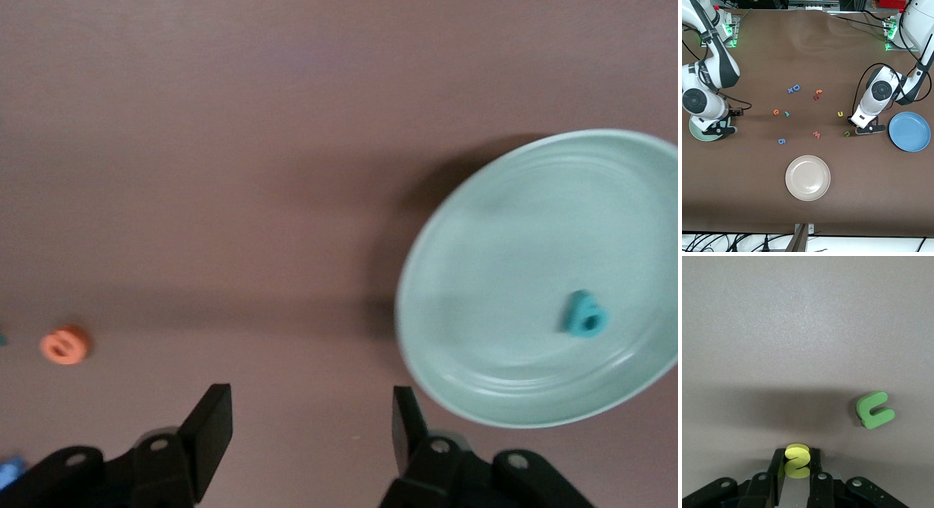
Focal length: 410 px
Operator: What is the depth value of the green plate at pixel (508, 243)? Round it.
Robot: 25 cm
Operator: Can you tell if pixel (171, 118) is more than 10 cm away from the camera?
Robot: Yes
Operator: Tell me how far into the scene pixel (169, 136) sits, measured from the camera. Round it.
Robot: 23 cm
